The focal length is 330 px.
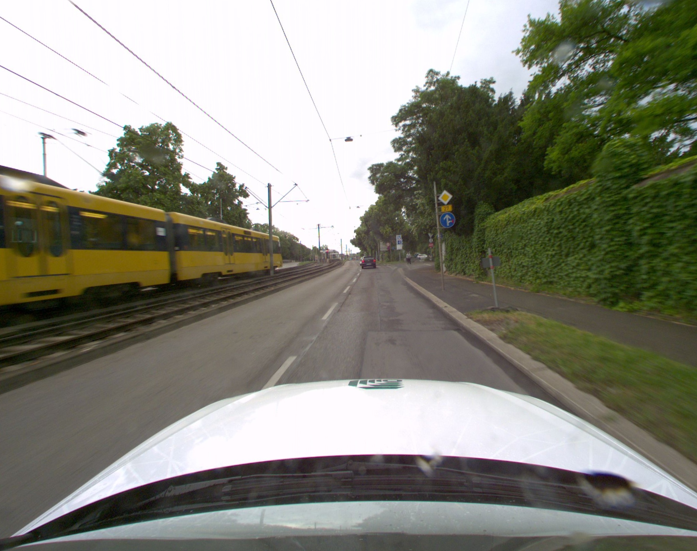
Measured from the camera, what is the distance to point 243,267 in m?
22.2

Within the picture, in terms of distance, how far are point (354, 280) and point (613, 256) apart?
1568 cm

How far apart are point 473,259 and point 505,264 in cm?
345

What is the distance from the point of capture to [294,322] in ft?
27.2

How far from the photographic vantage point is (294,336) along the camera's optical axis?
6.75 meters

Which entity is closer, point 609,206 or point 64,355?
point 64,355

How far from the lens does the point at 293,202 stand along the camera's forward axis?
2654 cm

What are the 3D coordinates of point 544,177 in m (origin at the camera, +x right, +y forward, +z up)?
(10.17, 16.04, 5.01)

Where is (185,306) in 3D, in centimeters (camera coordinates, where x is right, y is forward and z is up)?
(-554, 1180, -103)

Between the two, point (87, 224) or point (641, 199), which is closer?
point (641, 199)

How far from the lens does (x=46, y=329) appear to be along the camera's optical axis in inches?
324

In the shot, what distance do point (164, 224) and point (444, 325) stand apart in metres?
12.1

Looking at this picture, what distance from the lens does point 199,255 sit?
16530 mm

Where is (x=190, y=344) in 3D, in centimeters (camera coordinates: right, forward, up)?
(-291, 646, -125)

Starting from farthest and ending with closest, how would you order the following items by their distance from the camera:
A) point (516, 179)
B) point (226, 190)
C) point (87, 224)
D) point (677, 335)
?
1. point (226, 190)
2. point (516, 179)
3. point (87, 224)
4. point (677, 335)

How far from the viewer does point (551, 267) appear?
9.32 meters

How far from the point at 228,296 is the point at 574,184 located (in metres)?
13.4

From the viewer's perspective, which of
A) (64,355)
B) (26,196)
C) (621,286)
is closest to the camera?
(64,355)

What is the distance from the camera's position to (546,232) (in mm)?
9485

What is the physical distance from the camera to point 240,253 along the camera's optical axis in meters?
21.9

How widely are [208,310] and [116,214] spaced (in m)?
4.65

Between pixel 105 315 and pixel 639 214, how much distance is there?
1332cm

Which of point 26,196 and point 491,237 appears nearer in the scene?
point 26,196
